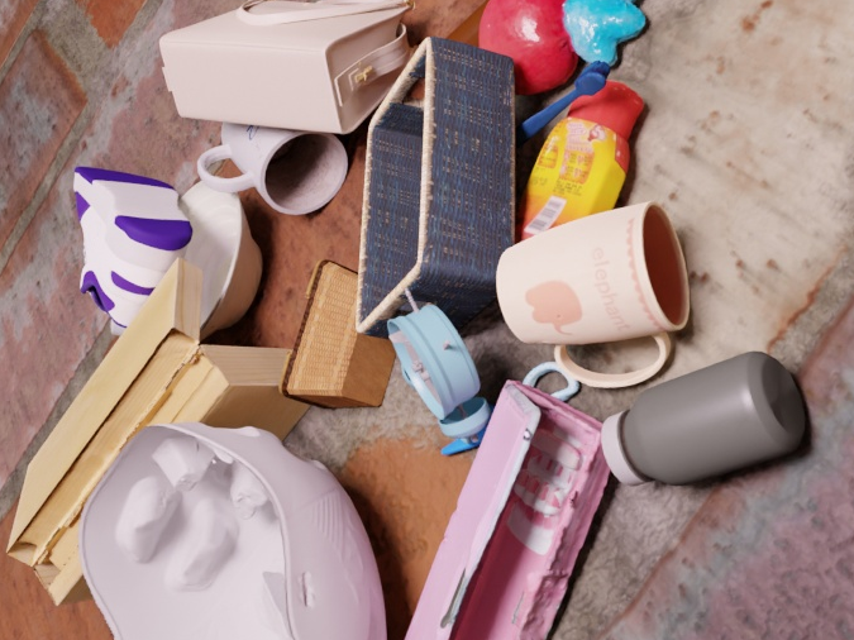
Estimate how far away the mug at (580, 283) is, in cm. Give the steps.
Opposite edges: (496, 296), (690, 298)
Real span ≈ 12.2 cm
Apparent span = √((690 − 496)² + (298 − 296)²) = 194 px
Focal length ≈ 1160 px
Distance = focal length × real span ÷ apparent span = 1160 × 12.2 ÷ 194 = 72.9 cm
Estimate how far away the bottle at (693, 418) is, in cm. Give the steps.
Opposite edges: (604, 457), (801, 392)
Real span ≈ 11.9 cm
Apparent span = √((801 − 604)² + (457 − 392)²) = 207 px
Distance = focal length × real span ÷ apparent span = 1160 × 11.9 ÷ 207 = 66.7 cm
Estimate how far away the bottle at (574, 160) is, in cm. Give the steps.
Opposite edges: (630, 88), (521, 239)
Real span ≈ 13.0 cm
Apparent span = √((630 − 521)² + (239 − 88)²) = 186 px
Distance = focal length × real span ÷ apparent span = 1160 × 13.0 ÷ 186 = 81.1 cm
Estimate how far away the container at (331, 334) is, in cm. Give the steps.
Opposite edges: (353, 271), (315, 405)
Real span ≈ 11.0 cm
Apparent span = √((353 − 315)² + (405 − 271)²) = 139 px
Distance = focal length × real span ÷ apparent span = 1160 × 11.0 ÷ 139 = 91.8 cm
